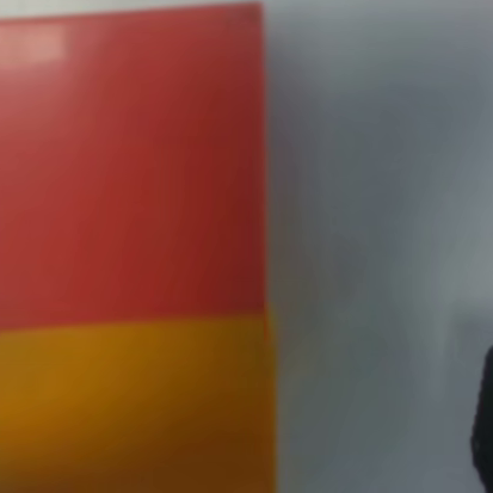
<question>What depth would a depth sensor at the camera report for the red block located at column 102, row 171?</question>
<answer>roughly 3.9in</answer>
<question>how far away is the orange block located at column 125, row 410 from the camera in this shot</question>
<answer>roughly 4.3in</answer>
<question>by how far is the red block located at column 102, row 171 above or below the gripper axis in the wrist cam image</question>
<answer>1.6in up</answer>
<question>What is the lateral distance, with direction, from the gripper tips to the orange block located at column 125, row 410?</question>
<answer>0.3in left</answer>
